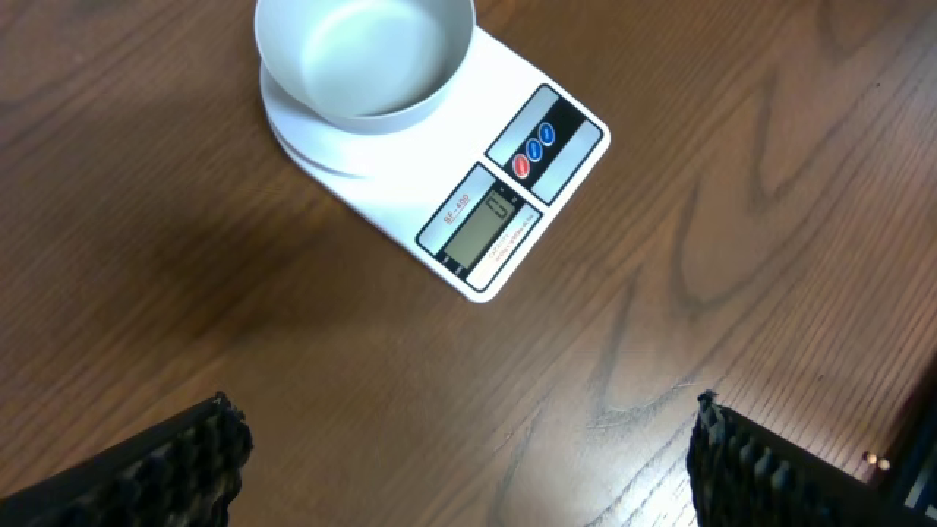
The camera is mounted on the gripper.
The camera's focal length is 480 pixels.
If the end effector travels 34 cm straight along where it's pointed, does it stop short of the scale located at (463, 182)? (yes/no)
no

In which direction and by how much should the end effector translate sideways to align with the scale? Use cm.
left 0.6

